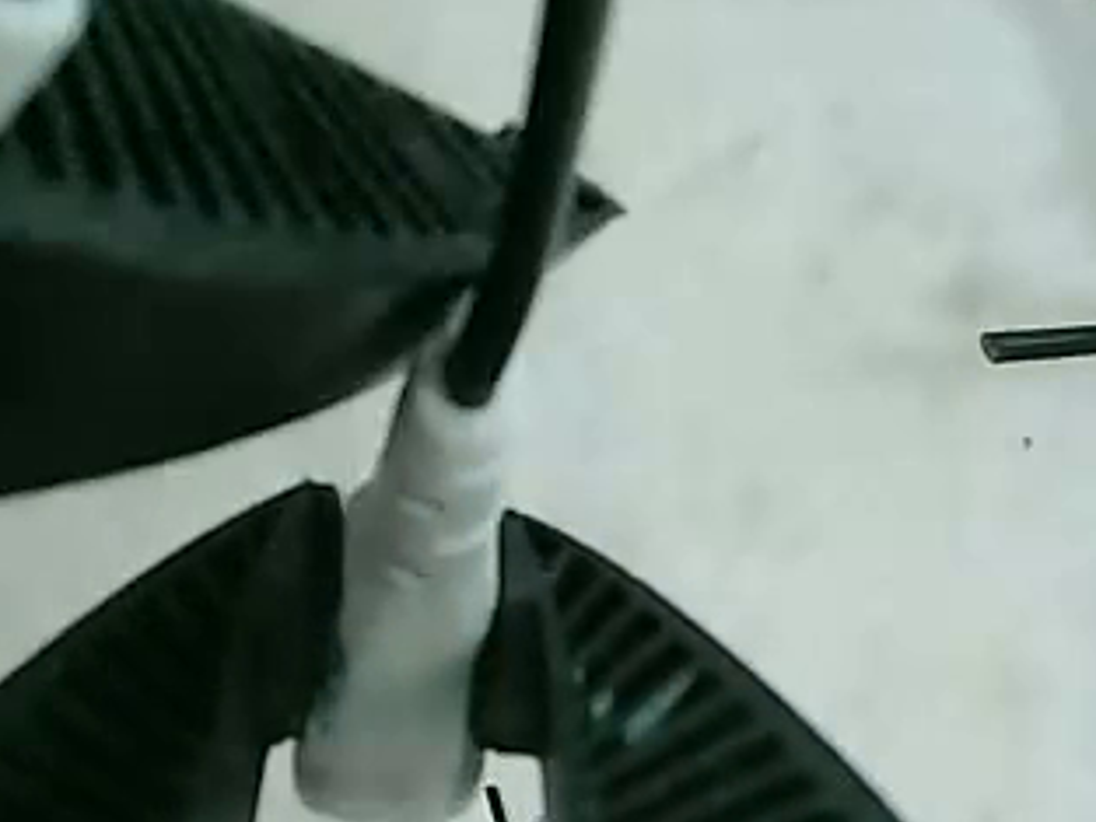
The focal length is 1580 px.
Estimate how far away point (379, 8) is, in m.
0.261
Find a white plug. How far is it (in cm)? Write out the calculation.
Position in the image: (383, 722)
Edge pixels: (345, 556), (498, 573)
Apparent span = sqrt((498 - 345)^2 + (573 - 556)^2) = 154 px
Physical span: about 1.2 cm
Distance = focal length * physical span / apparent span = 1580 * 1.2 / 154 = 12.3 cm
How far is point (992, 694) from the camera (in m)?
0.235
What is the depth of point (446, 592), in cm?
12.1
